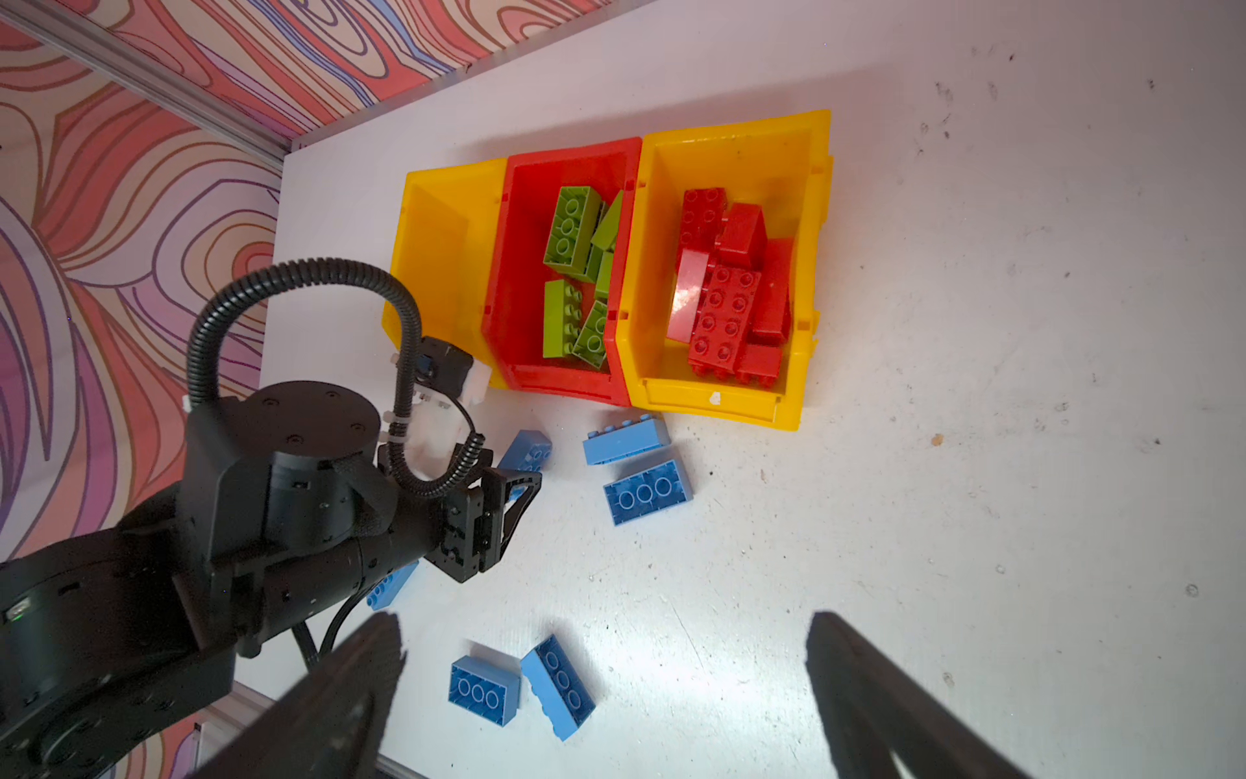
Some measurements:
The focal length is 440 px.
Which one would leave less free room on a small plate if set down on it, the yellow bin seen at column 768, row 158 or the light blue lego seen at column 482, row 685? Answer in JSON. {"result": "the yellow bin"}
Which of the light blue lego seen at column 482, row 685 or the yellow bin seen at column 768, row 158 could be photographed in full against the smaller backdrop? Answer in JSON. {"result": "the light blue lego"}
